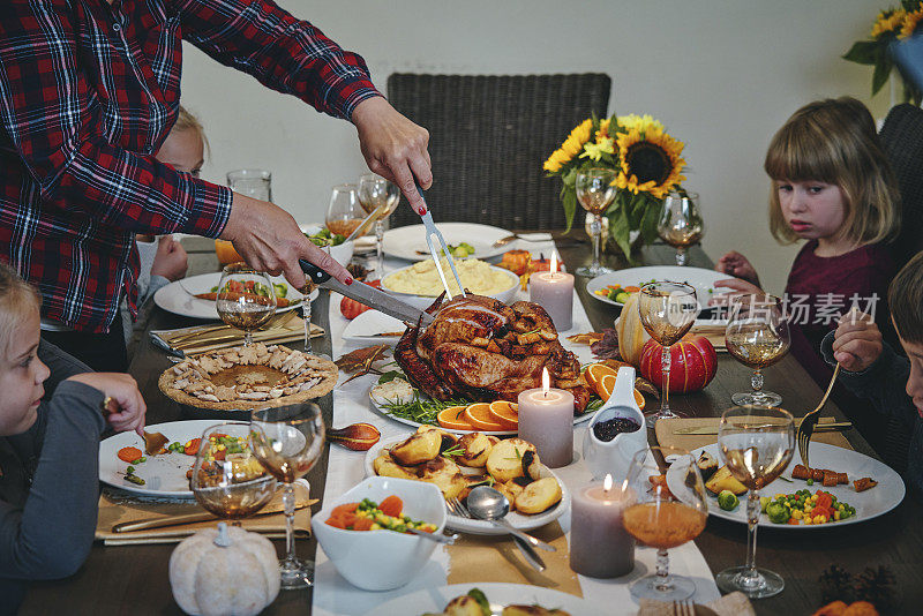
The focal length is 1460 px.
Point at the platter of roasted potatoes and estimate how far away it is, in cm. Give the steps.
Pixel: (472, 472)
Edges: (373, 447), (569, 500)
Apparent size = √((569 − 373)² + (500 − 447)²) = 203 px
Actual size ≈ 25.0 cm
Distance = focal length × actual size / apparent size = 1460 × 25.0 / 203 = 179.8 cm
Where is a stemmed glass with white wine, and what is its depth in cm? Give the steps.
Pixel: (756, 470)
Edges: (751, 596), (758, 407)
Apparent size = √((758 − 751)² + (596 − 407)²) = 189 px
Actual size ≈ 21.3 cm
Distance = focal length × actual size / apparent size = 1460 × 21.3 / 189 = 164.5 cm
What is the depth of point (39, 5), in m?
2.001
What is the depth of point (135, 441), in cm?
191.1
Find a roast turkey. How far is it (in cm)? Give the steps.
Pixel: (487, 352)
Edges: (397, 345), (579, 363)
Apparent size = √((579 − 397)² + (363 − 345)²) = 183 px
Actual size ≈ 26.3 cm
Distance = focal length × actual size / apparent size = 1460 × 26.3 / 183 = 209.8 cm
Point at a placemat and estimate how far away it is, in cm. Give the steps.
Pixel: (184, 508)
Edges: (96, 524), (308, 515)
Apparent size = √((308 − 96)² + (524 − 515)²) = 212 px
Actual size ≈ 25.3 cm
Distance = focal length × actual size / apparent size = 1460 × 25.3 / 212 = 174.2 cm
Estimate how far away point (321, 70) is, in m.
2.444
